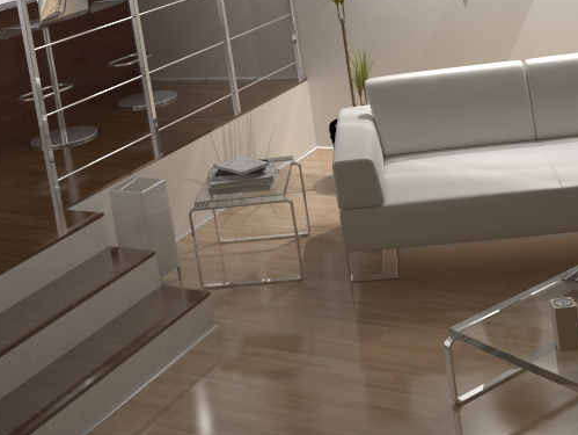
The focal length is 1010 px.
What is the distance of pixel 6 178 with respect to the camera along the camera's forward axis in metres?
5.14

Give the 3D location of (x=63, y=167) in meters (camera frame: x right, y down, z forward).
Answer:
(-1.15, -0.24, 5.18)

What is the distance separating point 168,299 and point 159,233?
491 mm

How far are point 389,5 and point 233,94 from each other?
1.07 m

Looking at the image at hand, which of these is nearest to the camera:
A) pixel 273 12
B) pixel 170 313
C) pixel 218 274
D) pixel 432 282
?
pixel 170 313

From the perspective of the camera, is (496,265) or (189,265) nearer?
(496,265)

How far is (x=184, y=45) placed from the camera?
265 inches

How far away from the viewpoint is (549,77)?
4679 mm

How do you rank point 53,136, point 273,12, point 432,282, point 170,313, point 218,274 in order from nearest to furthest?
point 170,313
point 432,282
point 218,274
point 53,136
point 273,12

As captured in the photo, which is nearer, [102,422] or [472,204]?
[102,422]

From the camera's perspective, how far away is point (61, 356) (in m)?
3.89

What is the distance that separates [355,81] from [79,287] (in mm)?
2178

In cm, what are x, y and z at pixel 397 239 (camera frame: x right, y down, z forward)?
(44, 8, 430)

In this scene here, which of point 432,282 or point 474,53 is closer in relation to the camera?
point 432,282

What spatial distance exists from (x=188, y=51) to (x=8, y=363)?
3.48m

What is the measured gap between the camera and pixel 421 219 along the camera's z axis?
14.0ft

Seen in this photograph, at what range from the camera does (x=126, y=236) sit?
4646mm

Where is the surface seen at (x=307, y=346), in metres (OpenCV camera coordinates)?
(0.06, 0.47, 4.06)

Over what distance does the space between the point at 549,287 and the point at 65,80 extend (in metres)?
3.64

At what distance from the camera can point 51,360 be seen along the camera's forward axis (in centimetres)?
385

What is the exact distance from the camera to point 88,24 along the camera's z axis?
6442 mm

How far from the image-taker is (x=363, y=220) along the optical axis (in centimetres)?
429

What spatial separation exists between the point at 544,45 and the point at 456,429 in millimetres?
2774
